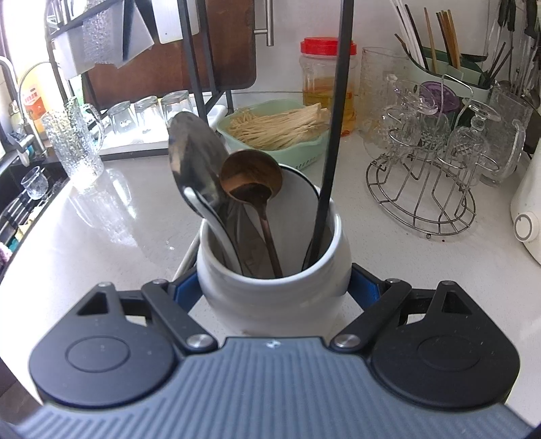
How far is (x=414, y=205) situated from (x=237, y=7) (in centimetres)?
40.9

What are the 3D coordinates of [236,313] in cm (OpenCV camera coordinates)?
(-1.5, 4.3, 9.4)

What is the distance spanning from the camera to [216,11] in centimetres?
31.9

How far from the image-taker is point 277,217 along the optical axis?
4.60 inches

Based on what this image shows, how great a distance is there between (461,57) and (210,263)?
0.522 meters

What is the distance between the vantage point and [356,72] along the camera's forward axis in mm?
355

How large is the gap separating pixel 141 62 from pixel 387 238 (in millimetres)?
504

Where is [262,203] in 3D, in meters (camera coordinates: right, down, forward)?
(-0.005, -0.002, 0.104)

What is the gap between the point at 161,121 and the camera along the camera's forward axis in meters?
0.425

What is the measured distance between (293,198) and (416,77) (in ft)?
1.129

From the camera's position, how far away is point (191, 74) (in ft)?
0.984

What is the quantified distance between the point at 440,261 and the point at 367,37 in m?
0.392

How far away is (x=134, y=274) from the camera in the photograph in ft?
0.788

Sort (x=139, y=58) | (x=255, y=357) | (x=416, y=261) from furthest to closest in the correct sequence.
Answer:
1. (x=139, y=58)
2. (x=416, y=261)
3. (x=255, y=357)

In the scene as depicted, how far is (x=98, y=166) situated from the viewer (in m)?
0.385

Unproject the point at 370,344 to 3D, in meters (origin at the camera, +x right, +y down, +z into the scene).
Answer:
(0.025, 0.036, 0.055)

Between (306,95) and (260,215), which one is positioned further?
(306,95)

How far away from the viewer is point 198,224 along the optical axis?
0.288 metres

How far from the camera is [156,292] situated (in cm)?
7.7

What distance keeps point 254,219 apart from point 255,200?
0.41 inches

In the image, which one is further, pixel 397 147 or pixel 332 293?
pixel 397 147

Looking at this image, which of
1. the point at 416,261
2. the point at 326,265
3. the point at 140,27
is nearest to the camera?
the point at 326,265

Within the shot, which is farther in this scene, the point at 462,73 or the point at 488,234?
the point at 462,73
